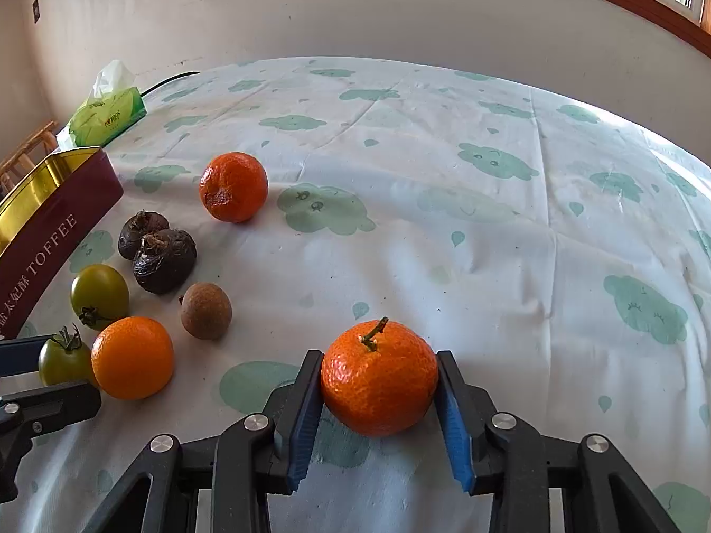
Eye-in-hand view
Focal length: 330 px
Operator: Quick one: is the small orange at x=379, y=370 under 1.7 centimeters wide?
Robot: No.
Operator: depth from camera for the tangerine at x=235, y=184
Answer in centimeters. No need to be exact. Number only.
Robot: 16
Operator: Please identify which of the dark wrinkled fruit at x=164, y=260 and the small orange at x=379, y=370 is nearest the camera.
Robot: small orange
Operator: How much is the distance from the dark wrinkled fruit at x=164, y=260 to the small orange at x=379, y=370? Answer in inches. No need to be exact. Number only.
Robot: 5
